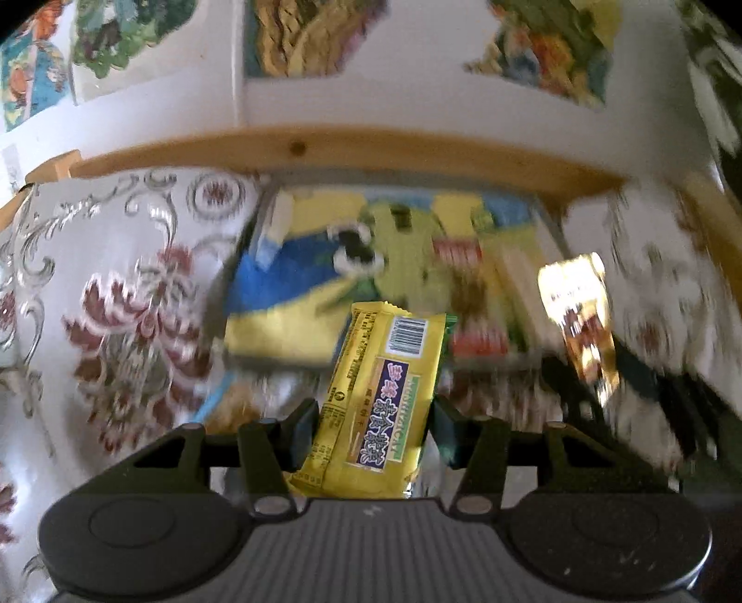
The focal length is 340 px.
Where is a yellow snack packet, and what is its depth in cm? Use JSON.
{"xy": [367, 445], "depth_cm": 13.6}
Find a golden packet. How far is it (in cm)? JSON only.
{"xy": [573, 285], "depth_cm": 17.4}
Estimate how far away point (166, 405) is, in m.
0.259
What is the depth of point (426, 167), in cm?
40.2
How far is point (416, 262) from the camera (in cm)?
37.1
